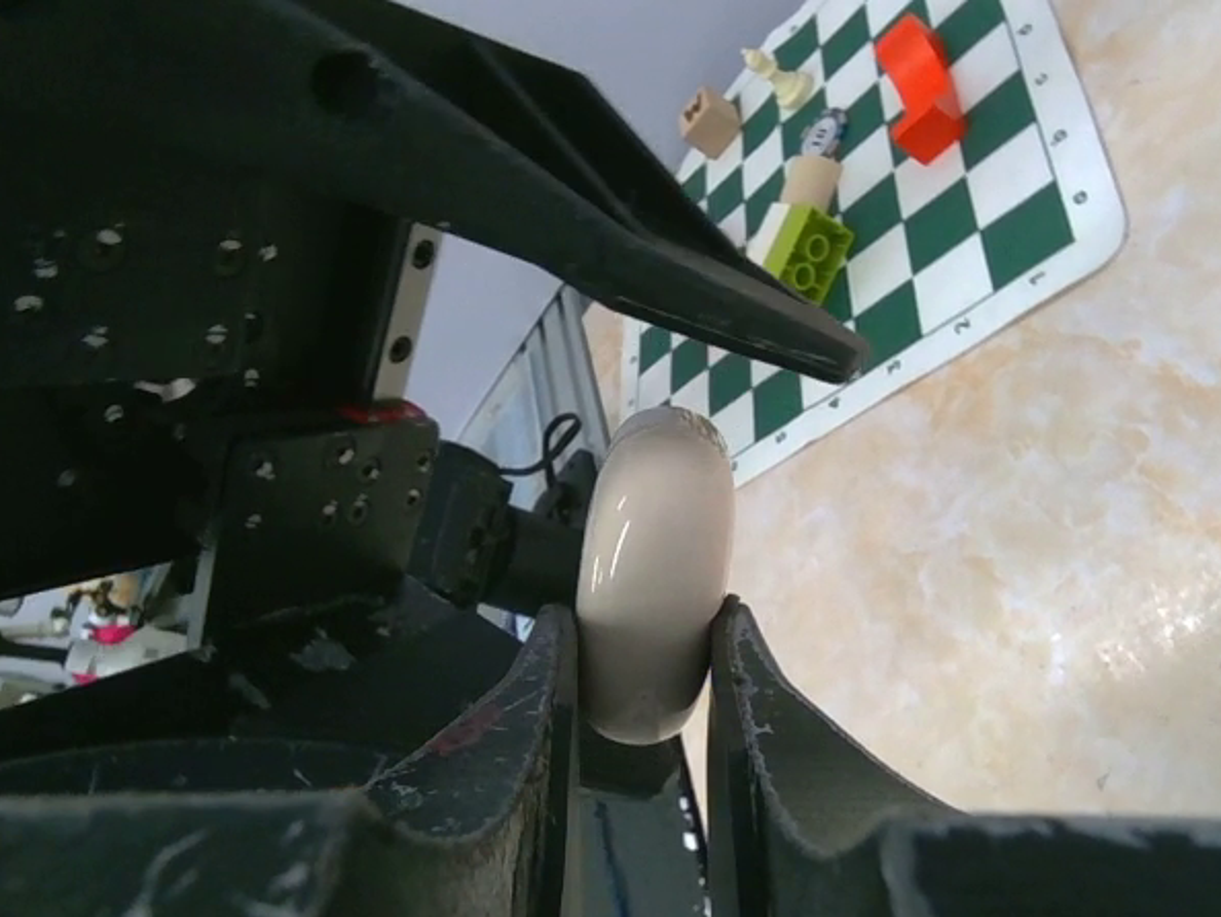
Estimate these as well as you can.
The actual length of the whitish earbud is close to 5.1 cm.
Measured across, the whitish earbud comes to 2.1 cm.
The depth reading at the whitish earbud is 12.8 cm.
